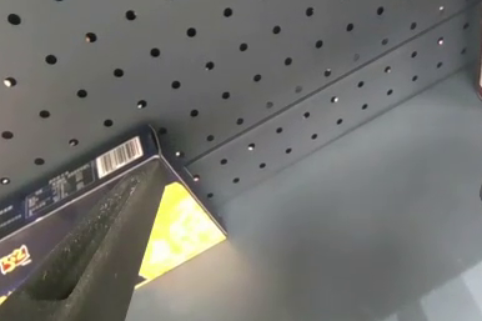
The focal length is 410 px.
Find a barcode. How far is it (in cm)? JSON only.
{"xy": [127, 153], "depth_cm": 25.6}
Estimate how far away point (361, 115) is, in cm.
35.5
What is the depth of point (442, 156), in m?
0.32
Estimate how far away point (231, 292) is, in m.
0.30
